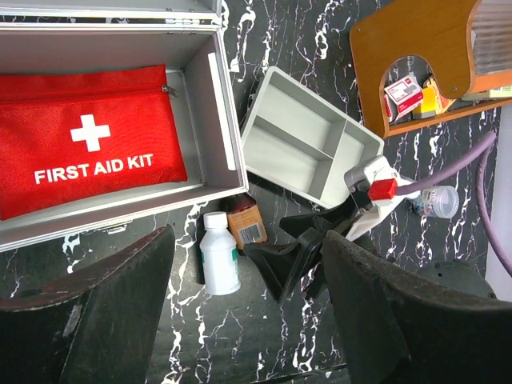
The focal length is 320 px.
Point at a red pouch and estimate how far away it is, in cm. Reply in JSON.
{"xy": [88, 135], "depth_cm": 31.4}
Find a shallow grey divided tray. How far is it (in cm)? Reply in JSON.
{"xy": [301, 143], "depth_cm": 44.6}
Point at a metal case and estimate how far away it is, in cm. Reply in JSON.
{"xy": [184, 40], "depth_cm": 29.8}
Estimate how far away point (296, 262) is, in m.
0.287
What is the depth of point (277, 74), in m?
0.417
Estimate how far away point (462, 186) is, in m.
0.670
